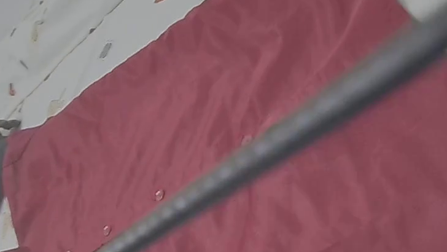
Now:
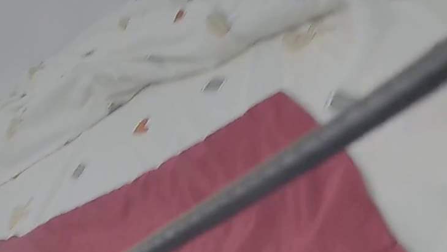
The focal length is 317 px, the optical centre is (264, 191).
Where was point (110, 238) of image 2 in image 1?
[141, 95]
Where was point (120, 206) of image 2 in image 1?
[147, 63]
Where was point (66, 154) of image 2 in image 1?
[92, 41]
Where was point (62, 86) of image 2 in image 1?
out of view
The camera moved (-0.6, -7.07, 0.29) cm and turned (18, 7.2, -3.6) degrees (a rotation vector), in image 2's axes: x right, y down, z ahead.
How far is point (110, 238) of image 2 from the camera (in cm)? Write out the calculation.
Match in image 1: (141, 95)
Lens distortion: too large to triangulate
Depth by eye ~ 37.1 cm
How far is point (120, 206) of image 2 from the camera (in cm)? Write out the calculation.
Match in image 1: (147, 63)
Lens distortion: too large to triangulate
Depth by eye ~ 38.4 cm
